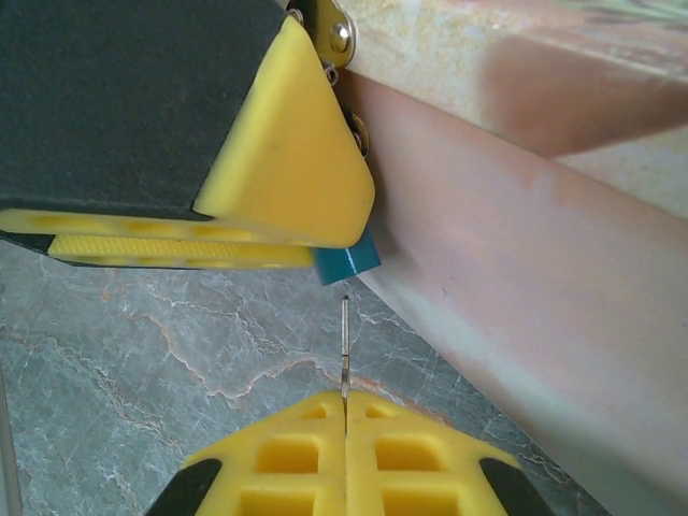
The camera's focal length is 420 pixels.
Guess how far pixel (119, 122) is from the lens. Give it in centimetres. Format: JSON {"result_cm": 5.4}
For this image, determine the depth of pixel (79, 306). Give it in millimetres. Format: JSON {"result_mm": 285}
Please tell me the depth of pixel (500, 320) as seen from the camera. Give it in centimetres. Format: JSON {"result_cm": 8.9}
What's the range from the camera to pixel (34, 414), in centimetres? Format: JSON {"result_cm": 25.1}
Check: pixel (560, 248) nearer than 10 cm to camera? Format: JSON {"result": true}
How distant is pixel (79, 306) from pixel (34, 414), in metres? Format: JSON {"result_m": 0.070}
